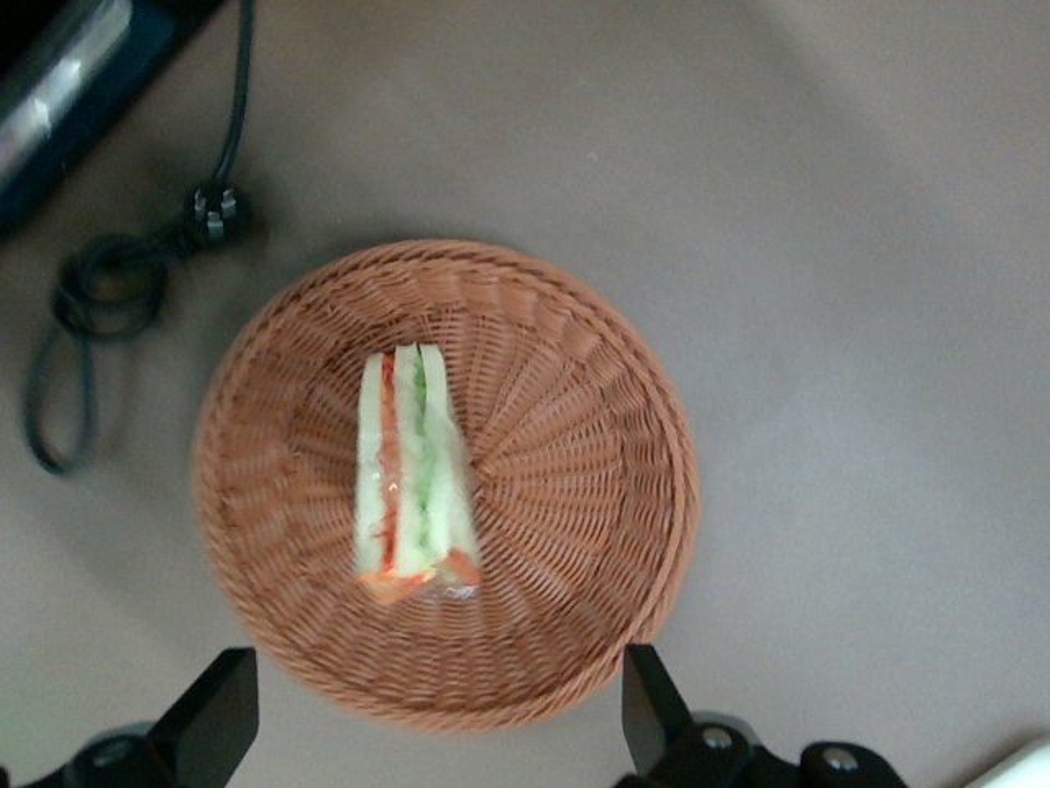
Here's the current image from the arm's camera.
> What's the minimum gripper opening that fits around the sandwich at column 417, row 476 in centimetres? Reply in plain English.
Something like 6 centimeters.
> What depth does the camera see the basket at column 542, row 329 at in centimetres? Reply in plain English.
38 centimeters, roughly.
> The sandwich at column 417, row 476: how long in centimetres? Reply in plain English.
It's 14 centimeters long.
> Give the depth of the sandwich at column 417, row 476 relative to the camera. Answer in centimetres. Reply in plain English.
The camera is 34 centimeters from the sandwich at column 417, row 476.
